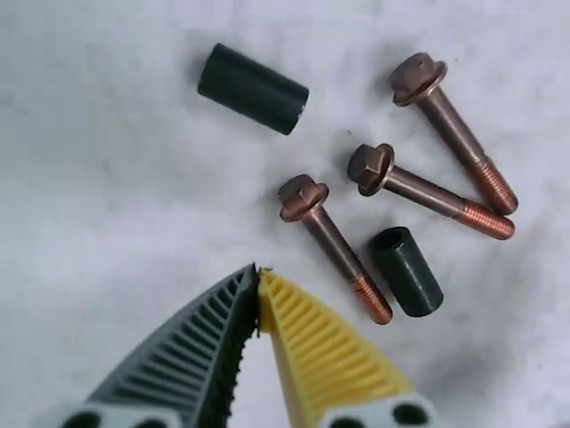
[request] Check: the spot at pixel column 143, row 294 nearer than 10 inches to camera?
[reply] Yes
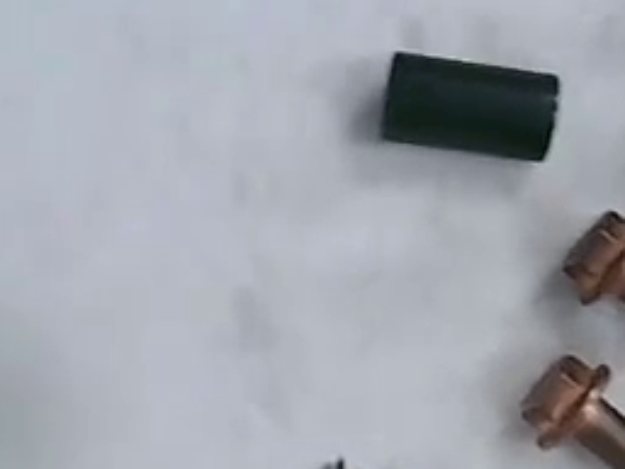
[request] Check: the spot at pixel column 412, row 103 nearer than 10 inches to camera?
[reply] Yes
